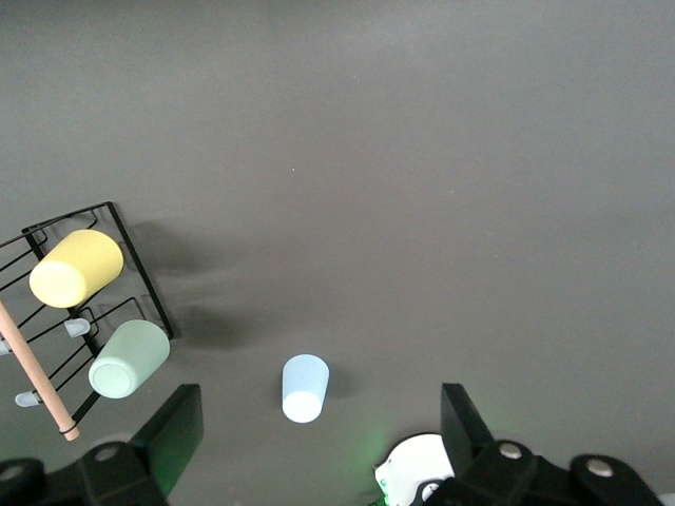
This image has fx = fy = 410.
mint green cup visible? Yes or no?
yes

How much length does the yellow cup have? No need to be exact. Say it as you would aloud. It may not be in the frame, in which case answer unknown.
twelve centimetres

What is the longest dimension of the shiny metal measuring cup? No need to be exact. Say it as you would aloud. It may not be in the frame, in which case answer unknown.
unknown

